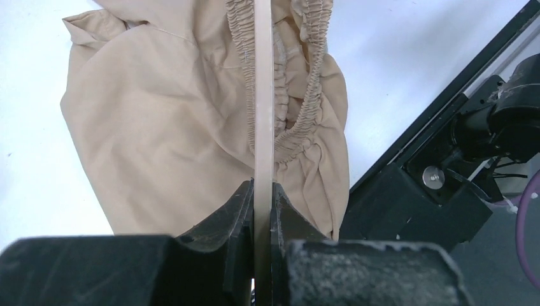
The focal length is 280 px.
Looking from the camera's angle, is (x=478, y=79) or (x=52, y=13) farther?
(x=478, y=79)

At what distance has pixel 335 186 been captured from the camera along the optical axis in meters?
0.298

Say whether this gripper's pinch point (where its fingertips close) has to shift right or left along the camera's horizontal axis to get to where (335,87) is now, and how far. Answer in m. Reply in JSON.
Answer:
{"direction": "right", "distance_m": 0.074}

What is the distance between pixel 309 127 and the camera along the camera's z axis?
0.938 ft

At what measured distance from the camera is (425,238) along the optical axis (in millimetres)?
339

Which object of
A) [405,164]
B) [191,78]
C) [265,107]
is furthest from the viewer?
[405,164]

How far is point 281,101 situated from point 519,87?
0.225 m

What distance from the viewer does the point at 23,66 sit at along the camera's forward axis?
12.64 inches

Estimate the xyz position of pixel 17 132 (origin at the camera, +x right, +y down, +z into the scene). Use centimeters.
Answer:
(-29.1, -2.7, 31.0)

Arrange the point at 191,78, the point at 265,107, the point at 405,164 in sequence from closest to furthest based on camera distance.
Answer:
the point at 265,107
the point at 191,78
the point at 405,164

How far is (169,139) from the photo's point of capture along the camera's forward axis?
0.326 m

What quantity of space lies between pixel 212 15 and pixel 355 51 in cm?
18.9

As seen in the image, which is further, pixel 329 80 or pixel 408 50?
pixel 408 50

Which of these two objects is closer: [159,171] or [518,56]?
[159,171]

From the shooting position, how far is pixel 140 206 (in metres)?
0.311

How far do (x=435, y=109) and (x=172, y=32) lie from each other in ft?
1.122

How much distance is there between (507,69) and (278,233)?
0.483m

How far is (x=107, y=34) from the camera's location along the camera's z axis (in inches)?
13.14

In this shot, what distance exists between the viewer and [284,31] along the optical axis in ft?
1.065

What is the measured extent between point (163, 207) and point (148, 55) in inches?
6.65

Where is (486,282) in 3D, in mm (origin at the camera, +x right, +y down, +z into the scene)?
(266, 157, 342)

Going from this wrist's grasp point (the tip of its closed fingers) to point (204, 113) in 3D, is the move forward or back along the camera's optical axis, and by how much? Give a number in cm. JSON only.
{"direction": "forward", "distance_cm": 17.3}

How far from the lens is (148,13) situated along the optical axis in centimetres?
30.5

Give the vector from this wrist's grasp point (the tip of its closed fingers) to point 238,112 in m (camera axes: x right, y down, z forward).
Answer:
(-0.036, -0.067, 0.173)

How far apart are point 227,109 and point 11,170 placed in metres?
0.248

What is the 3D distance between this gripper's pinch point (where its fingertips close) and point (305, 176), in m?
0.162

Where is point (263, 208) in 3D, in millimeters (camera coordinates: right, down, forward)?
(-4, 20, 106)
